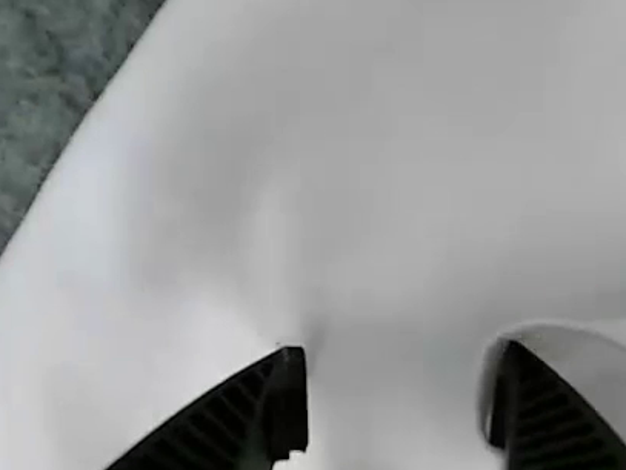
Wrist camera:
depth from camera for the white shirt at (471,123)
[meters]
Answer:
0.136 meters.
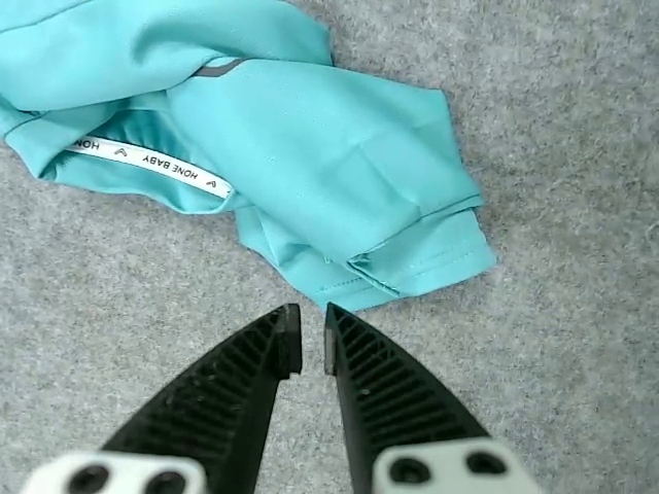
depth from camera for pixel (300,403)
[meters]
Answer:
0.270 meters.
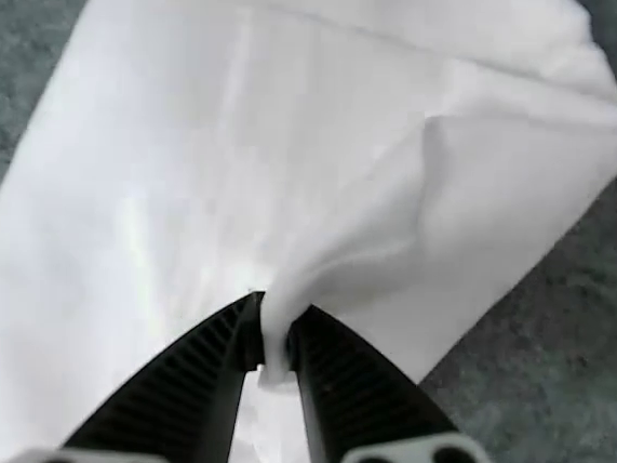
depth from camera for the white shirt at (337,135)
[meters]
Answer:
0.136 meters.
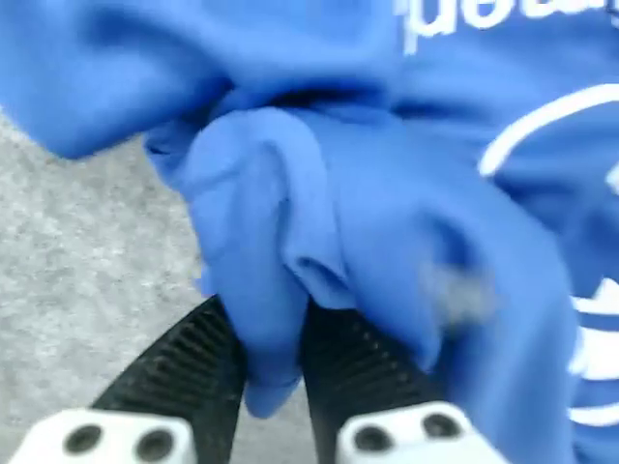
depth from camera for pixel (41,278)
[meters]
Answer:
0.146 meters.
